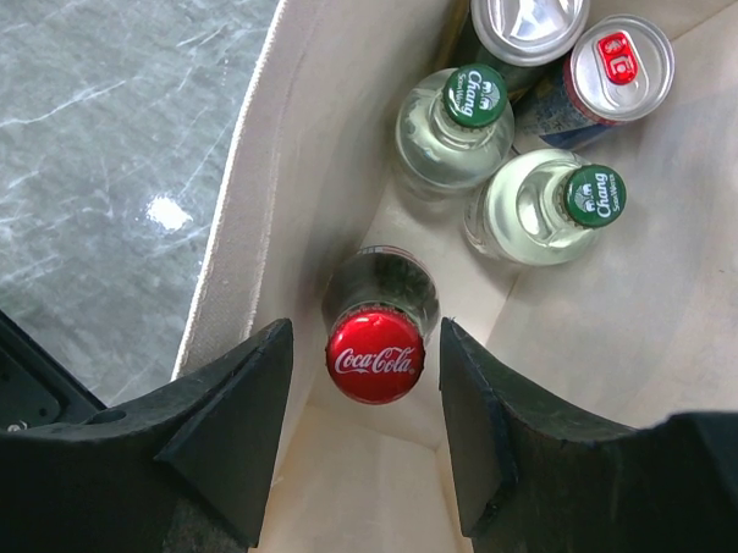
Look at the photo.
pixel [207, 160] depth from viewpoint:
37.3 centimetres
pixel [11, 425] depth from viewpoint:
38.3 centimetres
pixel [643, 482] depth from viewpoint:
3.7 centimetres
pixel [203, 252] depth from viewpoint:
37.8 centimetres
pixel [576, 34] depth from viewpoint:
21.9 centimetres
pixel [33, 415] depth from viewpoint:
38.3 centimetres
